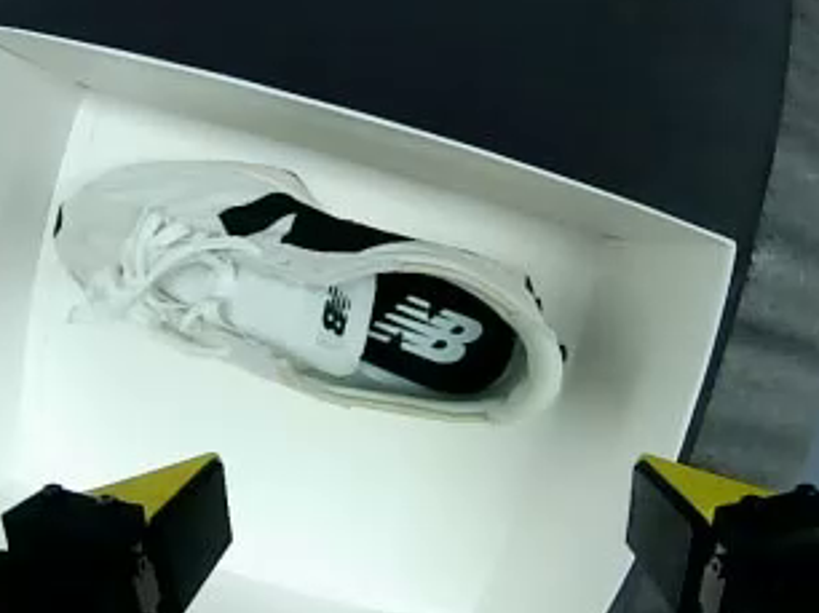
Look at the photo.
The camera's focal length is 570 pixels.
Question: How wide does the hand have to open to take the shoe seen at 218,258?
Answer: 84 mm

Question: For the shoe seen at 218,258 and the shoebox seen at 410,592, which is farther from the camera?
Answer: The shoebox

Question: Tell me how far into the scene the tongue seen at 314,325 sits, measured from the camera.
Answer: 258 mm

